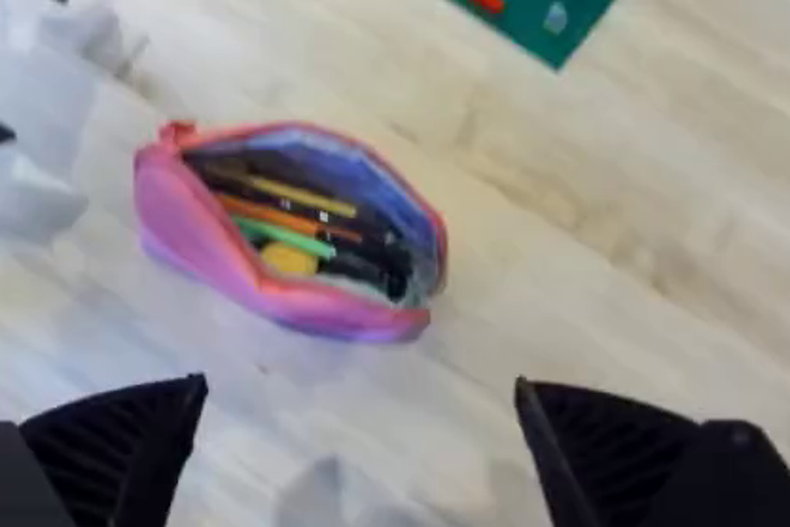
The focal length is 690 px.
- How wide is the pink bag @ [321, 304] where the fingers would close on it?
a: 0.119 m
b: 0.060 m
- a
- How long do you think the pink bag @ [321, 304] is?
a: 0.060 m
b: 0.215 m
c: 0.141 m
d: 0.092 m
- b
